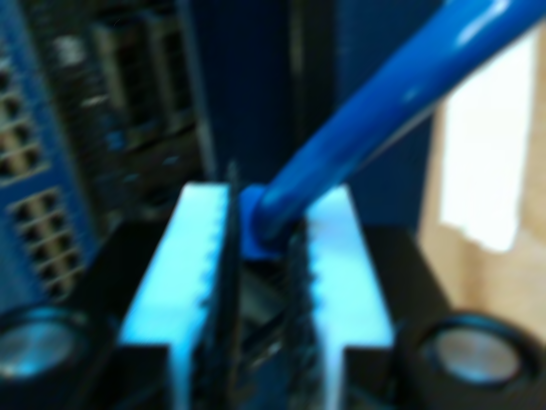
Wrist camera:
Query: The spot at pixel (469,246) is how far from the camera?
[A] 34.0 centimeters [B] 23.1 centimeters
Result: A
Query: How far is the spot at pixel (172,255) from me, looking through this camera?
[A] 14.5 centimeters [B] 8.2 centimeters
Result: B
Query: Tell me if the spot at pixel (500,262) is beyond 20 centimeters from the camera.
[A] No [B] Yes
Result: B
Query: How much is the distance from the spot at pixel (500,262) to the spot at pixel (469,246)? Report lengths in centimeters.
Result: 2.1 centimeters.
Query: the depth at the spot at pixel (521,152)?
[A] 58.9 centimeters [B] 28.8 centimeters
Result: B
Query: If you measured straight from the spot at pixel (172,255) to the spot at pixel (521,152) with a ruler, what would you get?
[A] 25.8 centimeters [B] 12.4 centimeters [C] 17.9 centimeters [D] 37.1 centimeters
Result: A
